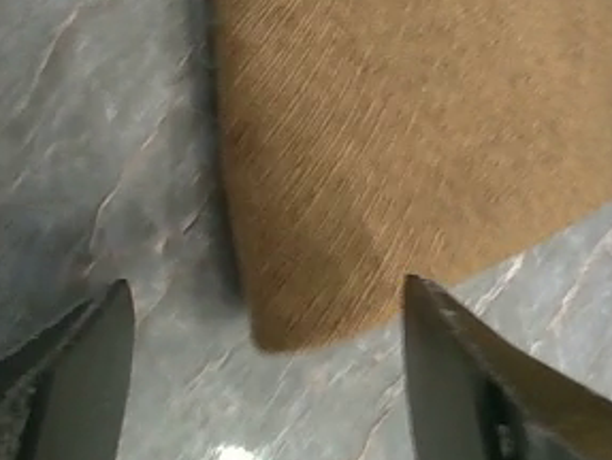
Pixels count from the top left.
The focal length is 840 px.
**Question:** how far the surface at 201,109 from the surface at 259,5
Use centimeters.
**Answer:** About 2 cm apart.

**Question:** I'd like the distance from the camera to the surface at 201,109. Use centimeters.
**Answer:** 16 cm or so.

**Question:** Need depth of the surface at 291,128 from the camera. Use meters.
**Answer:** 0.16 m or so.

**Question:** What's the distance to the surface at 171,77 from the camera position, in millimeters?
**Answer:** Approximately 152 mm.

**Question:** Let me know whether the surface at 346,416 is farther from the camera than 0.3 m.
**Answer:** no

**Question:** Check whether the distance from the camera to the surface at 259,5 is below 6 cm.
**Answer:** no

